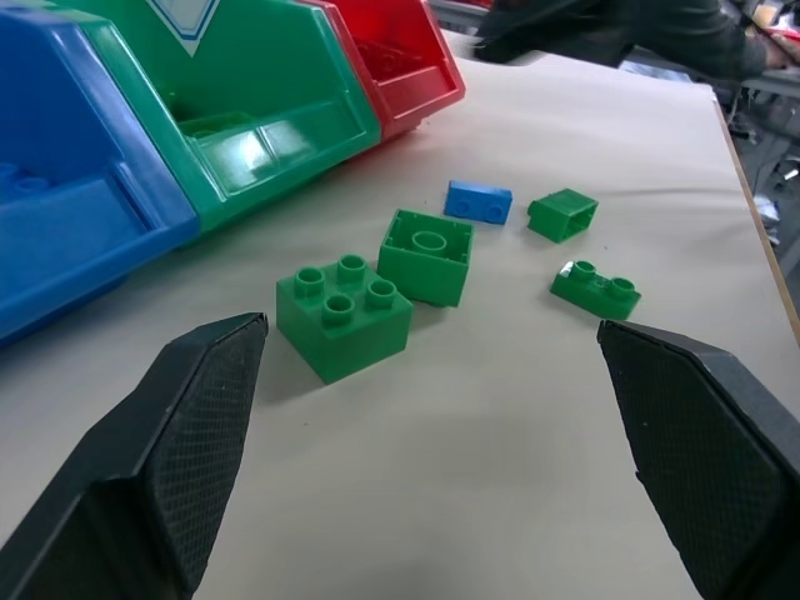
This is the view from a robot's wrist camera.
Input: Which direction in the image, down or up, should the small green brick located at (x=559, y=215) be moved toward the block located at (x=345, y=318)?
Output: down
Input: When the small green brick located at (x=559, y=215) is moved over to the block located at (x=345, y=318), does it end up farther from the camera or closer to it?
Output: closer
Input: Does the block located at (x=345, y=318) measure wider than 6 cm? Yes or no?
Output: No.
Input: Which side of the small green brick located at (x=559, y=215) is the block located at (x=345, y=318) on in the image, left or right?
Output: left
